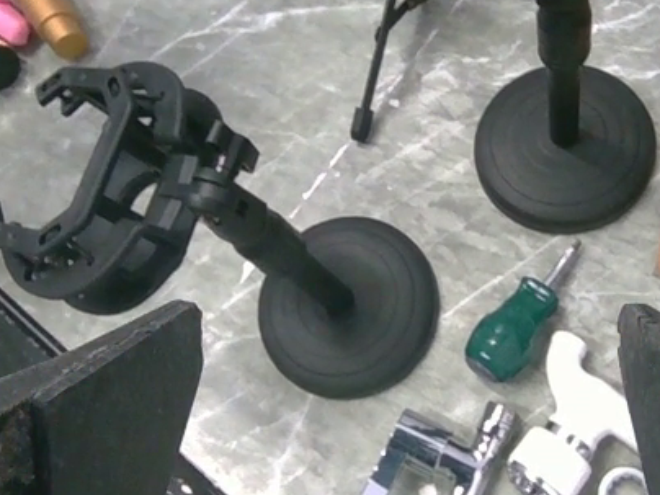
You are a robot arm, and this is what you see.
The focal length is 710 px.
Can you tell how far the spot at (232, 352) is from the camera? Tell me briefly.
Its depth is about 45.0 centimeters.

Find the distance between the spot at (513, 438) and the camera. Tell me briefly.
The camera is 38.1 centimeters from the spot at (513, 438).

What's the camera depth reading for the spot at (159, 453)? Tell me briefly.
About 13.4 centimeters.

Is the spot at (7, 471) nearer to the camera than the spot at (275, 126), or the other way round? Tell me briefly.
The spot at (7, 471) is the nearer one.

Give me the range from the camera to the spot at (342, 162). Tell me briefly.
It's 46.7 centimeters away.

How far does the spot at (275, 126) sit from the spot at (7, 471)? Tell me briefly.
Approximately 41.5 centimeters.

How far from the camera would you say the spot at (552, 325) is? Tell me briefly.
It's about 39.3 centimeters away.

The spot at (159, 453) from the spot at (342, 162), distance? Tell me briefly.
~34.8 centimeters

